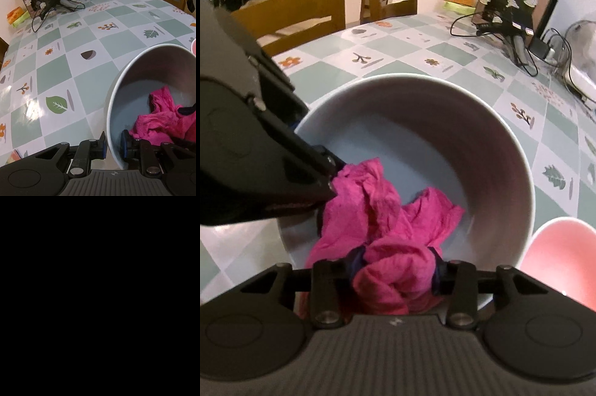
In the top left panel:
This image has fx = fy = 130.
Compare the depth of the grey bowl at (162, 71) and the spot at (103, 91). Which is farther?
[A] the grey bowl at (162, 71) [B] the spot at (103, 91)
B
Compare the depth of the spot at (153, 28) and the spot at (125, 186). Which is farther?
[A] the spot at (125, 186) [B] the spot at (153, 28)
B
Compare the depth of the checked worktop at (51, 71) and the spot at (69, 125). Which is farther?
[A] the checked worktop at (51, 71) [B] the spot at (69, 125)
A
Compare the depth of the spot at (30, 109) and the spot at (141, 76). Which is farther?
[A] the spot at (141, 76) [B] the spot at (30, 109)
B
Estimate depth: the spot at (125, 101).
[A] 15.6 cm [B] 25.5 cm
A
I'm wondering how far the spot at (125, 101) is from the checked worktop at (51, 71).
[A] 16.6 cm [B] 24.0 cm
B
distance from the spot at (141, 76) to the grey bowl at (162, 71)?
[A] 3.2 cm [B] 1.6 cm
A
